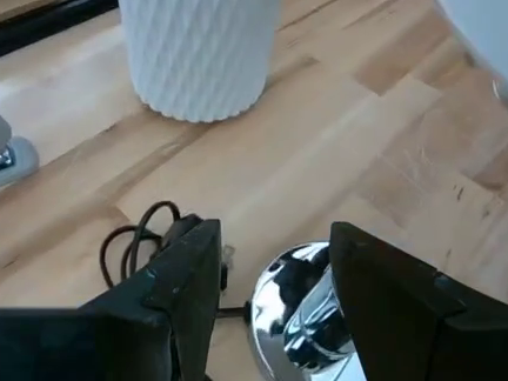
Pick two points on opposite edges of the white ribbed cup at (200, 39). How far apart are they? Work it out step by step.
Physical span ~ 10.5 cm
Edges: (126, 39), (273, 39)
Apparent span = 273 - 126 = 147 px
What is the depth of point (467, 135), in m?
0.332
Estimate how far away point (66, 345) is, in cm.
3.5
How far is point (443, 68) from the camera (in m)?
0.388
